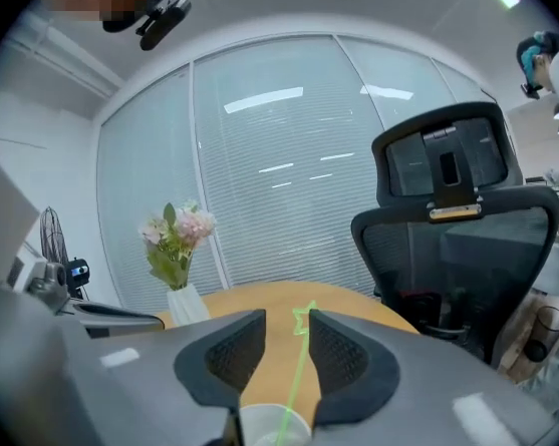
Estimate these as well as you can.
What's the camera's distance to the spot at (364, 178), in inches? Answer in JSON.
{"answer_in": 29.2}

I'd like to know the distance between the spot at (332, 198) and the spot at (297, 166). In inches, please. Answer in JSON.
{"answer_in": 9.6}

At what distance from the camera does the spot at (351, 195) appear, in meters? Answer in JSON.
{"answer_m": 0.746}

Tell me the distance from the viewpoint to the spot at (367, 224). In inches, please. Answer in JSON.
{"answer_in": 14.0}

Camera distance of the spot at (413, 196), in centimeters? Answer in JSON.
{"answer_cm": 25.1}

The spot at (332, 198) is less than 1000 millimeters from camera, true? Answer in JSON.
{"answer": true}

